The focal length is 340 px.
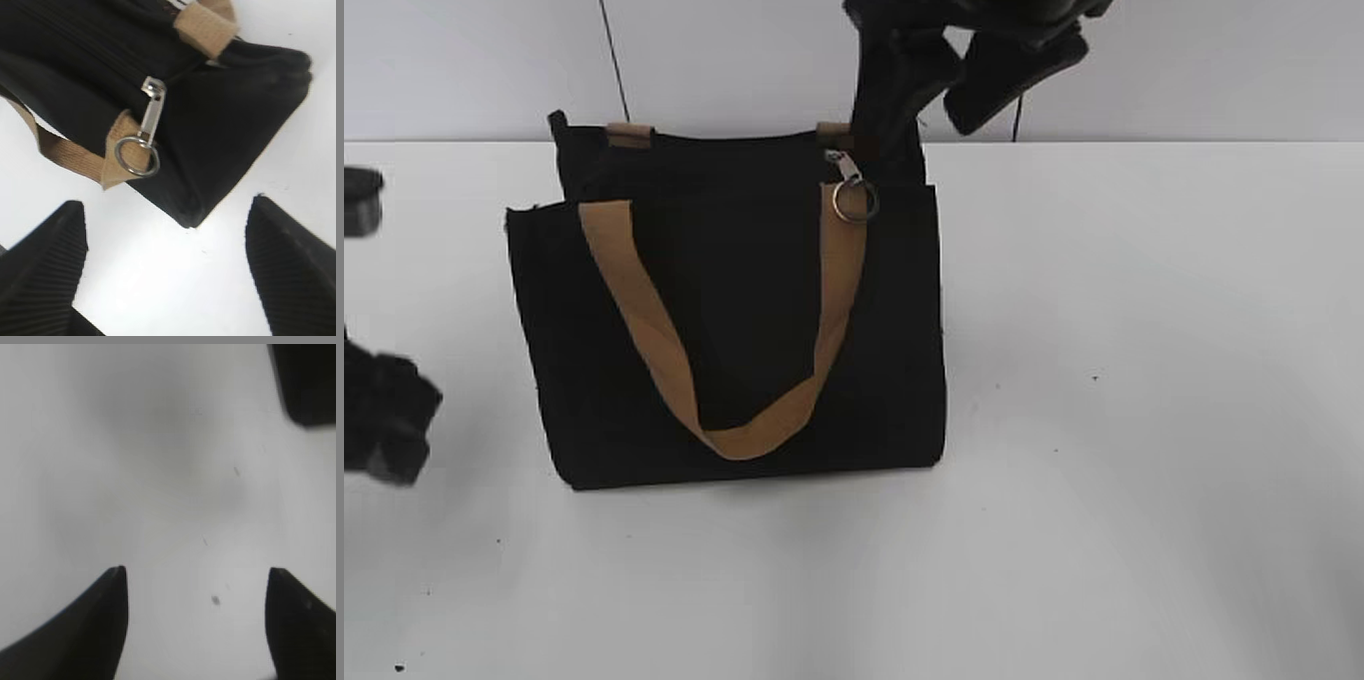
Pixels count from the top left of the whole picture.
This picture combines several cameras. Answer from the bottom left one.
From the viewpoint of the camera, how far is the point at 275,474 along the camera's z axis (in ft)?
0.65

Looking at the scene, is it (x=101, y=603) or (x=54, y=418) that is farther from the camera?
(x=54, y=418)

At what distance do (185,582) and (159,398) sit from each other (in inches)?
4.37

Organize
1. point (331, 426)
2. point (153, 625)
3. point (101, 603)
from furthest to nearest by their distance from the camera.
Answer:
point (153, 625) > point (331, 426) > point (101, 603)

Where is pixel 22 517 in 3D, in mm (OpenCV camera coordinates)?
(-87, 3, 214)

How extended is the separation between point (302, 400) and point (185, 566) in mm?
118

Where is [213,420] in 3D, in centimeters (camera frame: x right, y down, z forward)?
(2.6, -5.3, 19.5)

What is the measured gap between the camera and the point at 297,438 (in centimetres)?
19.3

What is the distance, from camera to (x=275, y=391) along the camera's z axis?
7.48 inches

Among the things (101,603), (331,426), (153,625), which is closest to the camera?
(101,603)

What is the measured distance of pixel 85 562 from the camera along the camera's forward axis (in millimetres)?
217

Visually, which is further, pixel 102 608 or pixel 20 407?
pixel 20 407

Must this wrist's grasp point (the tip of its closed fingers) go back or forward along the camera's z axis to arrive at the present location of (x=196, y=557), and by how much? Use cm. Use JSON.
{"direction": "forward", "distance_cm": 9.1}

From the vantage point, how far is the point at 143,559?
214 millimetres

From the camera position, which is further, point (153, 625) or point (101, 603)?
point (153, 625)

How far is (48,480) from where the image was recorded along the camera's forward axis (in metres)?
0.21

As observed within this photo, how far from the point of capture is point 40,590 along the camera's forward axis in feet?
0.73

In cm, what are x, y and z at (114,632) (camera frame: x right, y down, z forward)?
(-1.6, 3.6, 10.6)

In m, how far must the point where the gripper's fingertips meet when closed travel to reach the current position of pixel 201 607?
0.10

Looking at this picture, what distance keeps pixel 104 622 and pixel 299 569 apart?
150 millimetres

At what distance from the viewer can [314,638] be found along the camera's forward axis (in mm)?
77

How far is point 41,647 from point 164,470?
14.1cm

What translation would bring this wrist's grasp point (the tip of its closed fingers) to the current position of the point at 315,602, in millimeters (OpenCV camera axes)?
(29, -7, -29)

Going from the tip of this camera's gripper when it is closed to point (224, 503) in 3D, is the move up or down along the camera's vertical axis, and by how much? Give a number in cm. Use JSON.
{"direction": "up", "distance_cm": 3.6}

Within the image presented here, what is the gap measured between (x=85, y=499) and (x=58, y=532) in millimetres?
26

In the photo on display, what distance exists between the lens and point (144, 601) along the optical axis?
8.63 inches

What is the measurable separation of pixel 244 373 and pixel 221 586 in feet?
0.42
